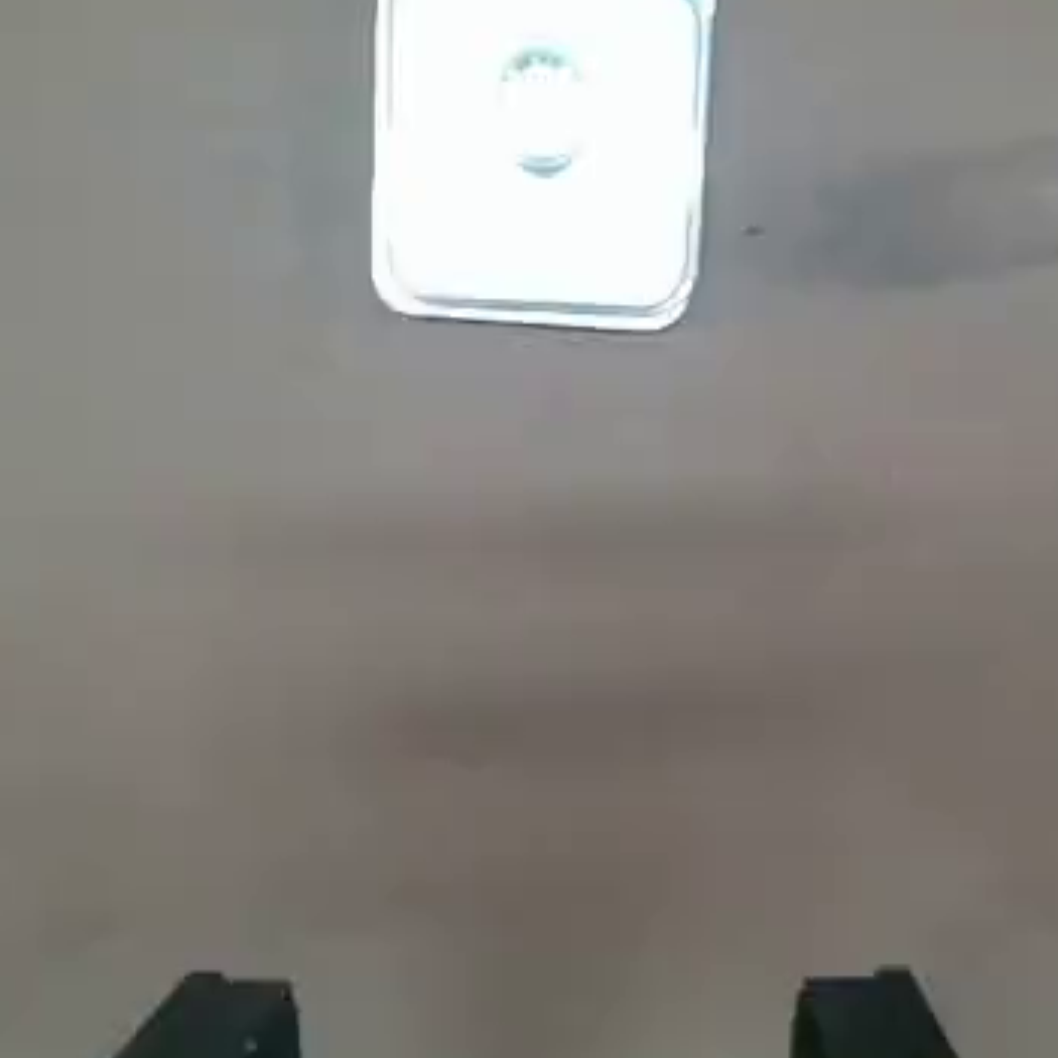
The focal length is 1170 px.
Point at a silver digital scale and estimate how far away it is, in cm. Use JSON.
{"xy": [542, 10], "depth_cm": 50.6}
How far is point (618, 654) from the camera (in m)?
0.622
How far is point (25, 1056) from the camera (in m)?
0.653
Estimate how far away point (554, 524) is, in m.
0.600
